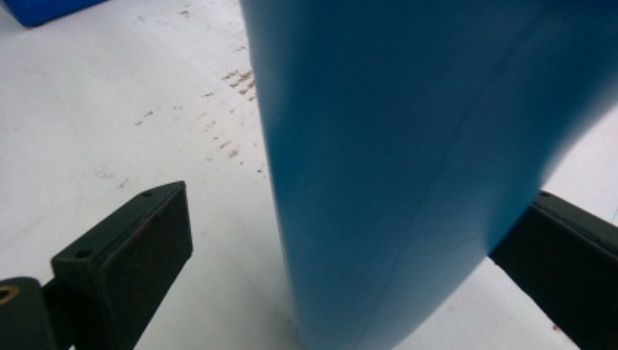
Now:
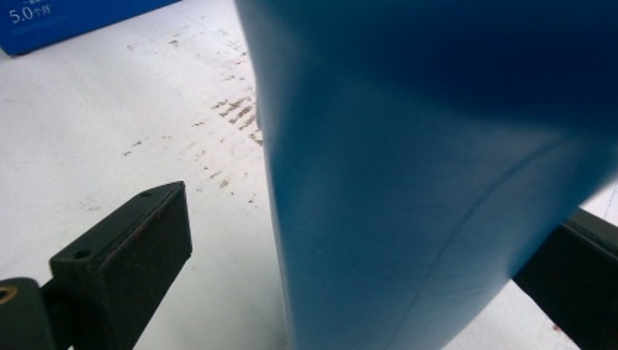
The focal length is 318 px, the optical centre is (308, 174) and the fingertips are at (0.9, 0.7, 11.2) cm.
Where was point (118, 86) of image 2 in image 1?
[130, 58]
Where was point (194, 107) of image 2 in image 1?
[204, 78]
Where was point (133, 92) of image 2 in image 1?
[144, 63]
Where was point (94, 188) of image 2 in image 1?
[107, 157]
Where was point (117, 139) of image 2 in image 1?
[129, 109]
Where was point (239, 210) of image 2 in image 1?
[248, 179]
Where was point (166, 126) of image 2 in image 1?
[177, 96]
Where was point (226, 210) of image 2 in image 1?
[236, 179]
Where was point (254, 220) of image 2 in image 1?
[262, 190]
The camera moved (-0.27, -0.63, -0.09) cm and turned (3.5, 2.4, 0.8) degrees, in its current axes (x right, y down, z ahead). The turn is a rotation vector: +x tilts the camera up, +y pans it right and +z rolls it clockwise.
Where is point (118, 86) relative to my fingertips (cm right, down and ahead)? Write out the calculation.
Match in image 1: (130, 58)
Lens distortion: small
With the camera's turn undone = (130, 58) rotated by (-3.5, -2.4, -0.8) degrees = (114, 80)
Parallax in y = 80 - 86 = -6 px, too small to triangulate
Estimated depth: about 26.8 cm
Right of the camera: about -16.2 cm
Down from the camera: about -7.5 cm
Offset = (right, down, depth) - fingertips = (-16.2, -7.5, 26.8) - (0.9, 0.7, 11.2) = (-17.1, -8.2, 15.6) cm
Between the fingers? no
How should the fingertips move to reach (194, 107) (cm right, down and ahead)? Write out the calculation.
Match in image 1: (204, 78)
Lens distortion: small
With the camera's turn undone = (204, 78) rotated by (-3.5, -2.4, -0.8) degrees = (190, 99)
Parallax in y = 99 - 107 = -8 px, too small to triangulate
Estimated depth: about 25.2 cm
Right of the camera = (x - centre x) * depth / focal length = (194 - 308) * 25.2 / 318 = -9.0 cm
Down from the camera = (y - centre y) * depth / focal length = (107 - 174) * 25.2 / 318 = -5.3 cm
Offset = (right, down, depth) - fingertips = (-9.0, -5.3, 25.2) - (0.9, 0.7, 11.2) = (-9.9, -6.0, 14.0) cm
Between the fingers? no
